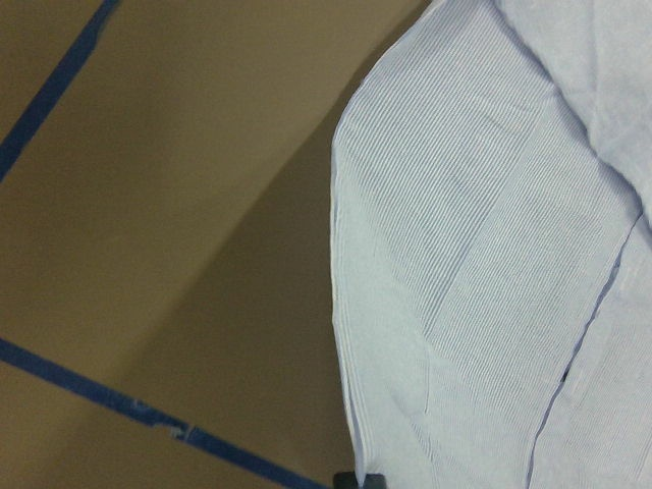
(1) Estimate the distance from the camera to the surface at [274, 173].
Solution: 0.291 m
(2) Estimate the distance from the camera to the surface at [282, 116].
Solution: 0.291 m
(3) Estimate the distance from the camera to the surface at [425, 117].
Solution: 0.310 m
